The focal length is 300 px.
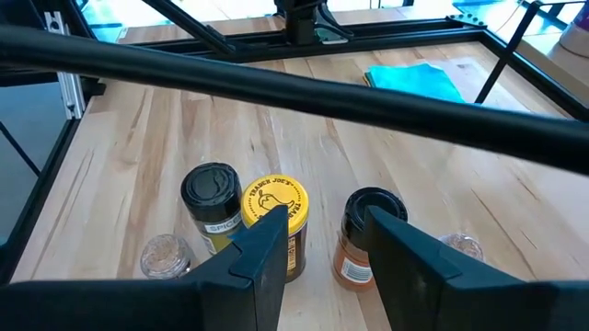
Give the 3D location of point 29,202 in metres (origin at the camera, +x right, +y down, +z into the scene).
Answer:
(-0.308, 0.040, 0.337)

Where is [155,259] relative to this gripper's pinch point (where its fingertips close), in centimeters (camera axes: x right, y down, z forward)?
(-12.6, 5.5, 12.7)

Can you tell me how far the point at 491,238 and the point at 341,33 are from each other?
432mm

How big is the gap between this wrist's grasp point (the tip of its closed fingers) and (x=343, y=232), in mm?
127

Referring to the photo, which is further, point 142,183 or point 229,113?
point 229,113

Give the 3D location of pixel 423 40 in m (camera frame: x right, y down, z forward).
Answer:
(0.245, -0.251, 0.588)

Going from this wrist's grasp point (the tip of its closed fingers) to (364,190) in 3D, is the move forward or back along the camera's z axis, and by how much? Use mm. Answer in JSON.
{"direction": "forward", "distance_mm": 114}

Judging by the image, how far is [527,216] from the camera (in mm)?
334

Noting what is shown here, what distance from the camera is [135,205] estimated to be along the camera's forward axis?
1.107ft

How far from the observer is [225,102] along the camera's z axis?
1.519 ft

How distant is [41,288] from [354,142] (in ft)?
1.28

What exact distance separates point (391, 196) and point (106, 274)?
27.6 cm

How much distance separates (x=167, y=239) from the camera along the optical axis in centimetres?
24.6

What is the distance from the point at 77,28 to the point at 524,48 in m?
0.59

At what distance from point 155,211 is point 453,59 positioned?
565 mm

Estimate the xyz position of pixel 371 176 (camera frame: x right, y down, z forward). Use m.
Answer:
(0.088, 0.012, 0.368)

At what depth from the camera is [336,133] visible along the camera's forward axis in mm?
419

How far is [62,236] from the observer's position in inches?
12.23

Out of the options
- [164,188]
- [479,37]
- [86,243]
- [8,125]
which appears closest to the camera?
[86,243]

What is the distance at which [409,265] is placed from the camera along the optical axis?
0.07 meters

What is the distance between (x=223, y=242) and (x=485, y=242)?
0.27 metres

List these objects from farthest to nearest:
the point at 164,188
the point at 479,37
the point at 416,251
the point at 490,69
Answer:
the point at 479,37 → the point at 490,69 → the point at 164,188 → the point at 416,251

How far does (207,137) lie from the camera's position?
41.2 centimetres

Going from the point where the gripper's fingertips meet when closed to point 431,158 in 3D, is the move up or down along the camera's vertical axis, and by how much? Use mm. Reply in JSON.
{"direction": "up", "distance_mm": 30}

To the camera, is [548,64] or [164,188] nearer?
[548,64]

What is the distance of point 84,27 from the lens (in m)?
0.45

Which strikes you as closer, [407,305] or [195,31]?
[407,305]
